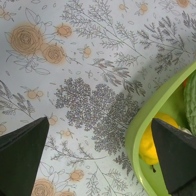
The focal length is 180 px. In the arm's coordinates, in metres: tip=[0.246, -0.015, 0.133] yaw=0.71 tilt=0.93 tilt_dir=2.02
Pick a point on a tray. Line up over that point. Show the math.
Tray: pixel (140, 118)
Spot straight below the gripper: (73, 113)
Offset right in the picture: about 0.078 m
Offset up in the picture: about -0.005 m
Picture right, in the arm's axes = (cos(yaw), sin(yaw)) = (cos(0.71), sin(0.71)) = (0.758, 0.652)
Picture up, in the arm's axes = (-sin(yaw), cos(yaw)) = (-0.652, 0.758)
Move = offset right * picture right + offset up * picture up = 0.078 * (0.758, 0.652) + (-0.005) * (-0.652, 0.758) = (0.062, 0.047) m
Goal = tip + move = (0.246, -0.015) + (0.062, 0.047) = (0.308, 0.032) m
Distance to move = sqrt(0.062^2 + 0.047^2) = 0.078 m
Lined up before moving (within 0.02 m)? 0.078 >= 0.02, so no
